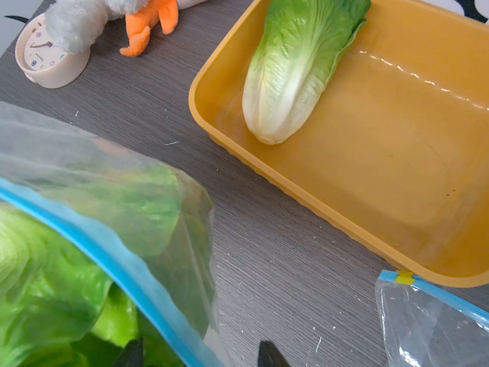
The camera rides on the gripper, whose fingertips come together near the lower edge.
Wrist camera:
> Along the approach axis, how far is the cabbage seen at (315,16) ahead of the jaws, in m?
0.250
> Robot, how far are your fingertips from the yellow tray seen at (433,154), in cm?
34.9
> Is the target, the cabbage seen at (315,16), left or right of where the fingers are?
right
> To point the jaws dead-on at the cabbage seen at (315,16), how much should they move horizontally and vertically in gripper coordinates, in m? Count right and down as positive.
0.108, -0.134
